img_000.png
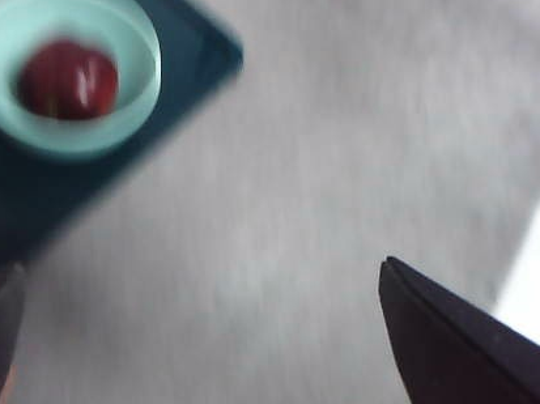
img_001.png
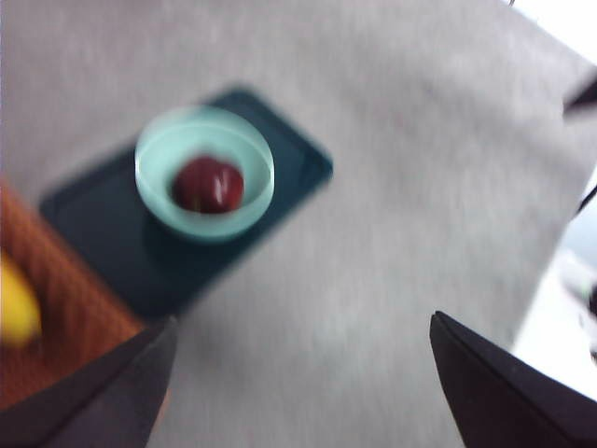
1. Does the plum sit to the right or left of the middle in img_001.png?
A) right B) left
B
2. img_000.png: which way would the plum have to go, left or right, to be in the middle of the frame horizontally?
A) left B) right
B
